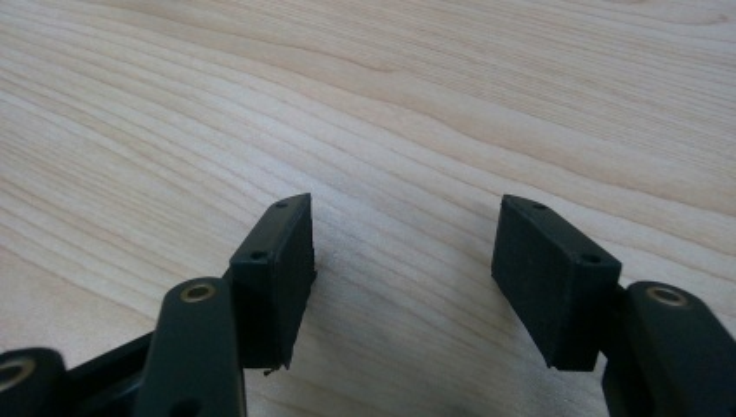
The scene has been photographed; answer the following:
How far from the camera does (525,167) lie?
0.13 metres

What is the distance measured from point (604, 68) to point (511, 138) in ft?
0.19

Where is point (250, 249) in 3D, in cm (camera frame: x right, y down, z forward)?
(-2.1, 0.7, 7.0)

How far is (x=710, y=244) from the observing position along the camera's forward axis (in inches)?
4.38

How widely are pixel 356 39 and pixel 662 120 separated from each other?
0.397ft

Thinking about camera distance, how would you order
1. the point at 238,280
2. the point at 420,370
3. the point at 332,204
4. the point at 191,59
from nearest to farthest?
the point at 238,280 → the point at 420,370 → the point at 332,204 → the point at 191,59

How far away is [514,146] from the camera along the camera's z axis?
0.427ft

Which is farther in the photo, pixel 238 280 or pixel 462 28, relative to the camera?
pixel 462 28

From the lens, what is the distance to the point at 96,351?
0.10 m

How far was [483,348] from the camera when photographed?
0.318 ft

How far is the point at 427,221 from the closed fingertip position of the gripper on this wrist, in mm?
11

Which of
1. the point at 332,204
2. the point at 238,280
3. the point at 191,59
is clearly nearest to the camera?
the point at 238,280

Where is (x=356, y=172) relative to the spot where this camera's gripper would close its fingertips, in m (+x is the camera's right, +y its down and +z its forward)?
(-0.012, -0.020, 0.013)

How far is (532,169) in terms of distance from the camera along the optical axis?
125 millimetres

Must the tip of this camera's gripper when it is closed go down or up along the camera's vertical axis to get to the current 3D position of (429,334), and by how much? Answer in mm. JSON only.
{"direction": "down", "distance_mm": 25}

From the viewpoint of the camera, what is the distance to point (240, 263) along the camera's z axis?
0.214 ft

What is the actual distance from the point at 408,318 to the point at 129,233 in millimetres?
88

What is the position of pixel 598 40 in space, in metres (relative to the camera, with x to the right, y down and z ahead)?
(0.098, -0.071, 0.158)

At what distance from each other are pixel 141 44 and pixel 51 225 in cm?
8.6

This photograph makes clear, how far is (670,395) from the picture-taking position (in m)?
0.05

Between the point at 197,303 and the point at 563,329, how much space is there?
6.4 cm

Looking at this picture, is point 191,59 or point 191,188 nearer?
point 191,188

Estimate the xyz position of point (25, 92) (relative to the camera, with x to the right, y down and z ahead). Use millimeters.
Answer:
(-132, -45, 145)

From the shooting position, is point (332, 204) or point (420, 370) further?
point (332, 204)

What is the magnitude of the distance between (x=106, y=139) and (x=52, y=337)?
6.9 centimetres

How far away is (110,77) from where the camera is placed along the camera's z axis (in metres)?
0.15

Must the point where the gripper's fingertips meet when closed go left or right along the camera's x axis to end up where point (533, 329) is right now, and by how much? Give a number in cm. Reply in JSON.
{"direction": "right", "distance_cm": 2.5}
